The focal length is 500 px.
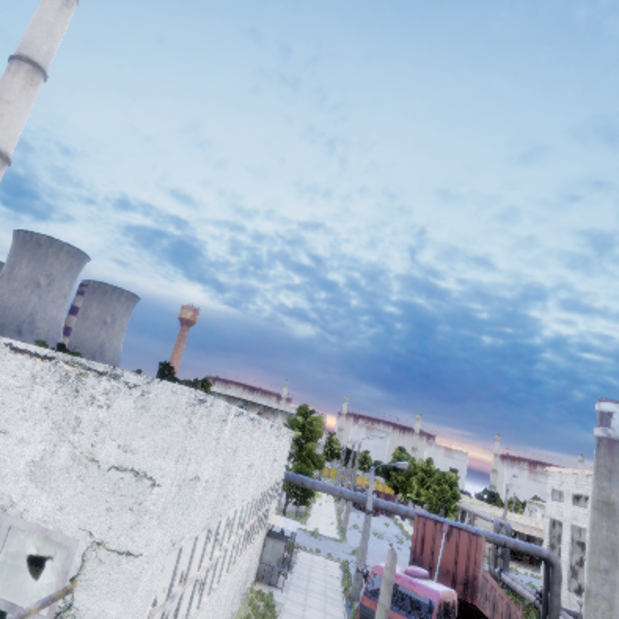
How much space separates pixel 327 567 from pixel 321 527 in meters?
17.4

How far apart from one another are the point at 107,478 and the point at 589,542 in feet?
22.6

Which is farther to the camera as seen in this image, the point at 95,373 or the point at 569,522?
the point at 569,522

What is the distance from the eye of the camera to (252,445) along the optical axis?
16935mm

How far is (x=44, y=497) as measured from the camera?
8470mm

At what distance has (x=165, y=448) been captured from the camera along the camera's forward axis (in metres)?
8.63

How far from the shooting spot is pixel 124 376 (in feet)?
29.4

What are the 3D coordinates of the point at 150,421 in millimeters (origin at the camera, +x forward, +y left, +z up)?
(8745, 2846, -1942)

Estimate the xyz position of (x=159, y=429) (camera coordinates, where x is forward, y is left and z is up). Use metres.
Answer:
(8.71, 2.66, -2.06)

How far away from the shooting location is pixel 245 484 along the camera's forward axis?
17411mm

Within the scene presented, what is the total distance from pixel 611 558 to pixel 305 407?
3543 cm

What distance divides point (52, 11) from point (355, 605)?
39537mm

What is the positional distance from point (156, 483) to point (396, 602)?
17613 mm

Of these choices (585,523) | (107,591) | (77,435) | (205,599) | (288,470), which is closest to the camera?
(107,591)

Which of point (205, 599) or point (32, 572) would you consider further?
point (32, 572)

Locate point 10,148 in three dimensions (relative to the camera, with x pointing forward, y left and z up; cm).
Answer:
(2691, 1776, 949)

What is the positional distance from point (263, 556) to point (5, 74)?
3146 cm

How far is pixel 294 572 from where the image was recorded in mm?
32883

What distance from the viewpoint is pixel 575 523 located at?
47.6m

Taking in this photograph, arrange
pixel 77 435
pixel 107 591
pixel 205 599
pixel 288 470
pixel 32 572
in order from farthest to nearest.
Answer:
pixel 288 470 > pixel 32 572 > pixel 205 599 > pixel 77 435 > pixel 107 591

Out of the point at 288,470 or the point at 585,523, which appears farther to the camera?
the point at 585,523

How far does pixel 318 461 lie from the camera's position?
3948 centimetres

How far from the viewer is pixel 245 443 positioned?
15.6m
